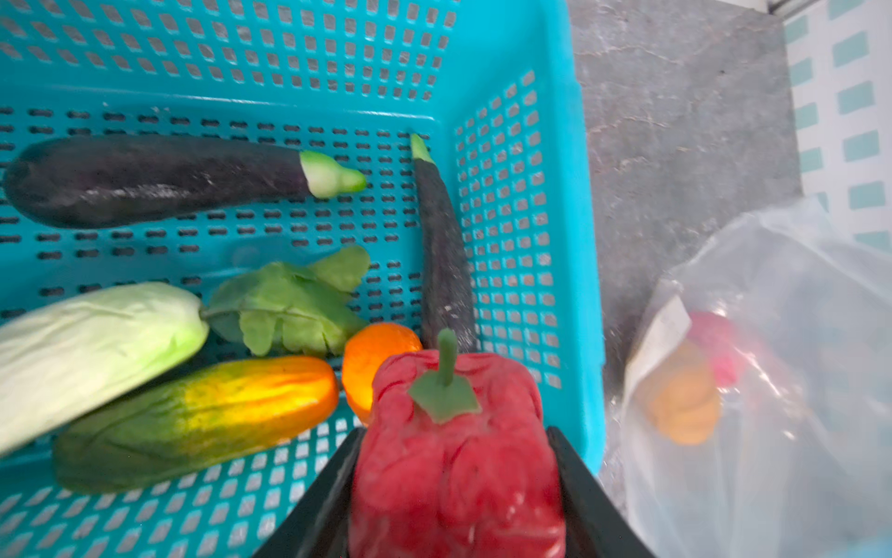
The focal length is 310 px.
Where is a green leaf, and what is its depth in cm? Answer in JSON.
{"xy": [289, 308], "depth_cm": 17.7}
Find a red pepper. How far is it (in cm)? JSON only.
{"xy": [453, 478], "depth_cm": 7.1}
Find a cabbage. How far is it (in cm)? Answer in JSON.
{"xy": [92, 348], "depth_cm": 13.7}
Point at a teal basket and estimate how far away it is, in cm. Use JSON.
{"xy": [579, 242], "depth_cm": 16.0}
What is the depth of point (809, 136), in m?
0.455
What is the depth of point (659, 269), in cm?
32.8
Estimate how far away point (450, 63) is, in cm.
20.3
